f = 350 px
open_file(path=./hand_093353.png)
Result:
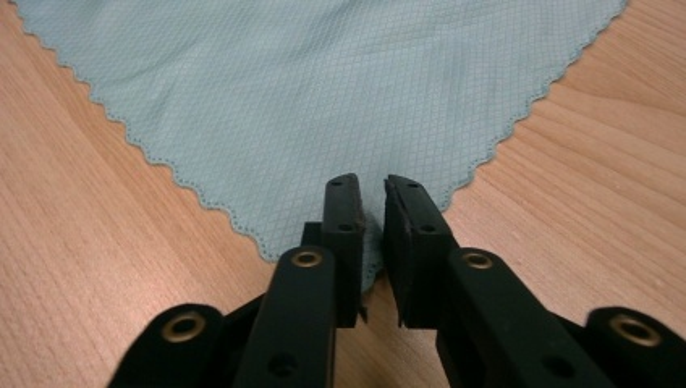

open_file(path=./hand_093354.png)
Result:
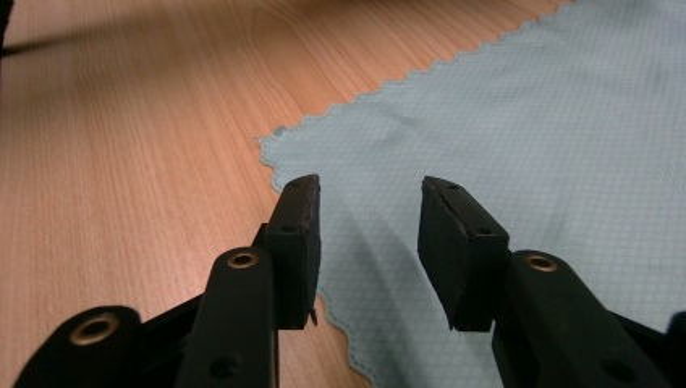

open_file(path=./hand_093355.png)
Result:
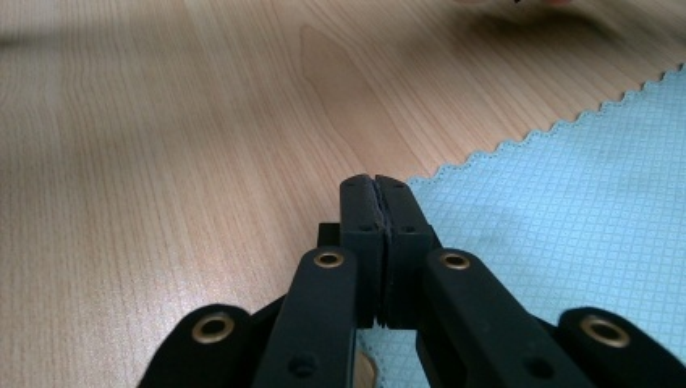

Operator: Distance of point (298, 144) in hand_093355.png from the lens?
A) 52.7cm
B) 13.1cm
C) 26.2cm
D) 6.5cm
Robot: B
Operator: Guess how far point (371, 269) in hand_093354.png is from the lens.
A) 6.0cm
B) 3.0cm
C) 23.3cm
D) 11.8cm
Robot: D
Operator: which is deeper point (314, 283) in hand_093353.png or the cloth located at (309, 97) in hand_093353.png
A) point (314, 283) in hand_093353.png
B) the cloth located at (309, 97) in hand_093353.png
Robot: B
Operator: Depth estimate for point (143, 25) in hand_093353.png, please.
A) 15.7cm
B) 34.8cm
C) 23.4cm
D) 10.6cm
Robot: A
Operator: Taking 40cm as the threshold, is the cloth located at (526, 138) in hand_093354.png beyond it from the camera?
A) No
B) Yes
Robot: A
